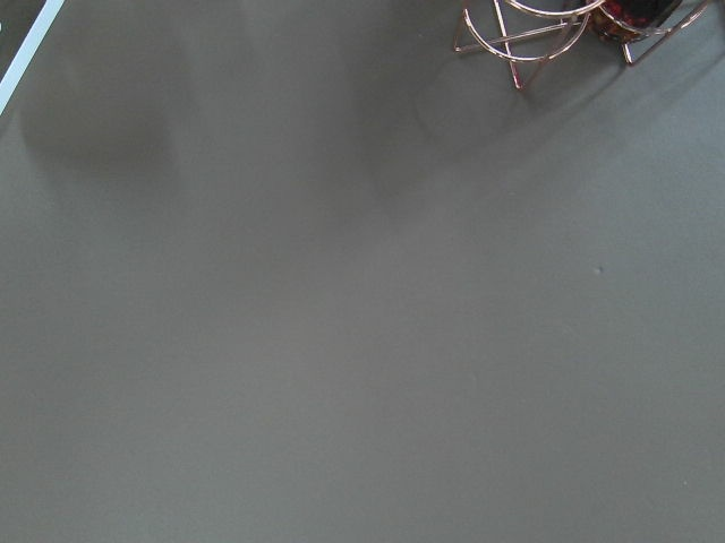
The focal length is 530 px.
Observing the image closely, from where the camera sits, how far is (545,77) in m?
0.410

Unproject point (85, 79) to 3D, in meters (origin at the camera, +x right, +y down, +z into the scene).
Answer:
(-0.223, -0.157, 0.422)

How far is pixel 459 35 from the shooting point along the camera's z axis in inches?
16.30

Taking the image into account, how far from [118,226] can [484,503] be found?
35.2 centimetres

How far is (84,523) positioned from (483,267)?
363 mm

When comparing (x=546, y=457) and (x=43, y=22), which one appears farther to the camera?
(x=43, y=22)

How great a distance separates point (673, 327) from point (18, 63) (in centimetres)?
55.3

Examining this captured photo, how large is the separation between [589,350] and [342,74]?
286mm

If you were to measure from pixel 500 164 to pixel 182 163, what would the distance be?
0.248m

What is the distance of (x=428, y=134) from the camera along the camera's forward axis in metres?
0.411

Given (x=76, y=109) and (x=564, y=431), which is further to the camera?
(x=76, y=109)

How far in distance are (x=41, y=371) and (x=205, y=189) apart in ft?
0.627

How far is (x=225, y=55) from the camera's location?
1.375 ft

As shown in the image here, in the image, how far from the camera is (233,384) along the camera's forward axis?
0.404 meters

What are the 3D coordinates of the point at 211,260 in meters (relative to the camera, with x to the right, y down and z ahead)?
(-0.118, -0.011, 0.410)

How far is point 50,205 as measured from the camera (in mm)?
417

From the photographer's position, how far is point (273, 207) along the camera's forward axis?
41.1 cm

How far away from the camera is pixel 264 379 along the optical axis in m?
0.404

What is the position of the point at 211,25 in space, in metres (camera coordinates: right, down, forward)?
(-0.121, -0.200, 0.421)

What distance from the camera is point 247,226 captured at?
411 mm
